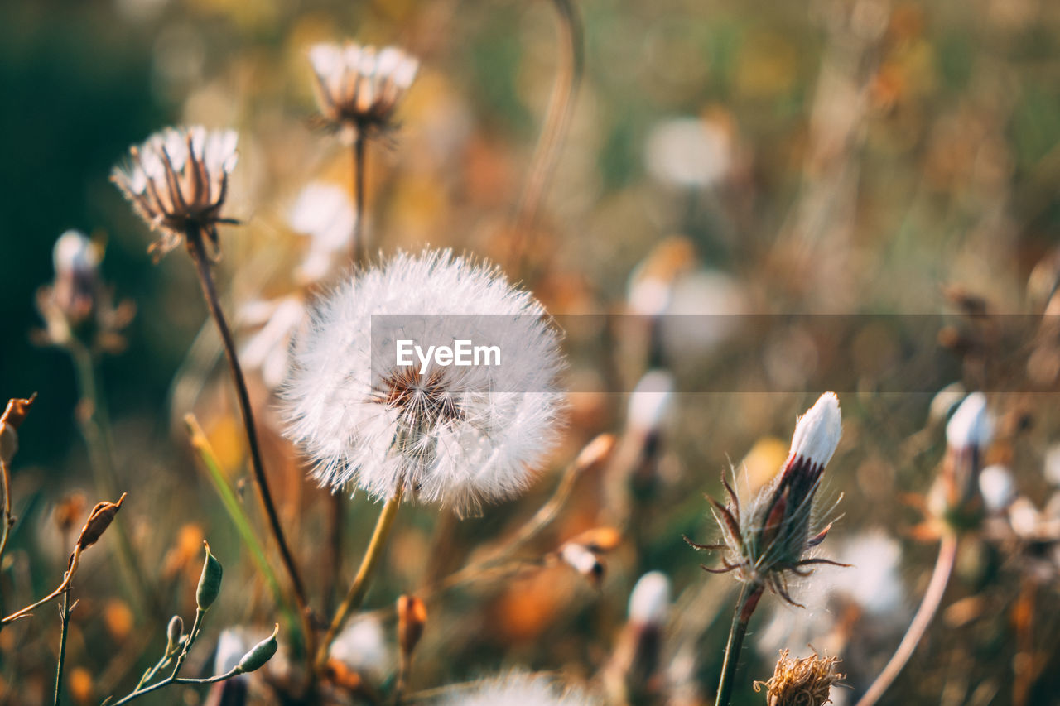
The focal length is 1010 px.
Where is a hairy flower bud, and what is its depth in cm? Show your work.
Location: (780, 506)
Edges: (744, 578), (835, 396)
Size in pixels = √((835 - 744)² + (578 - 396)²) = 203 px
Real size ≈ 2.9 cm
Distance from the camera = focal length · real size / size in pixels = 1010 · 2.9 / 203 = 14.4 cm
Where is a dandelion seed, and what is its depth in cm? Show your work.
Location: (432, 400)
Edges: (286, 383), (560, 393)
Size in pixels = √((560 - 286)² + (393 - 383)²) = 274 px
Real size ≈ 4.0 cm
Distance from the camera = focal length · real size / size in pixels = 1010 · 4.0 / 274 = 14.7 cm
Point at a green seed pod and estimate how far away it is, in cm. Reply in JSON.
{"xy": [209, 581], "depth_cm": 13.3}
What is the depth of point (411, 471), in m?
0.142
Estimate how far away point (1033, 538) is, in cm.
18.7
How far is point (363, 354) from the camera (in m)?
0.148
